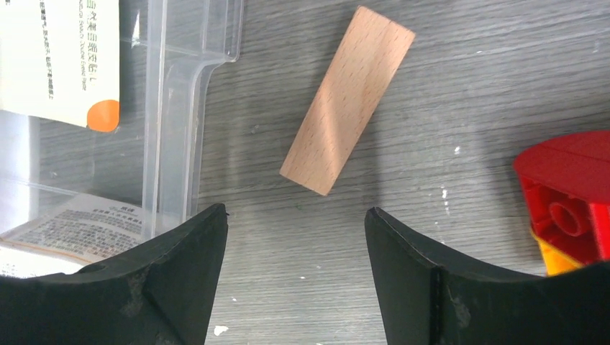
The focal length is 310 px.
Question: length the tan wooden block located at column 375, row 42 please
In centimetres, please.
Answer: approximately 7.4 cm

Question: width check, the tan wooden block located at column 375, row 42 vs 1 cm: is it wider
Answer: yes

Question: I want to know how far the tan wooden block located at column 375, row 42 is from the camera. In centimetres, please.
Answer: approximately 11.7 cm

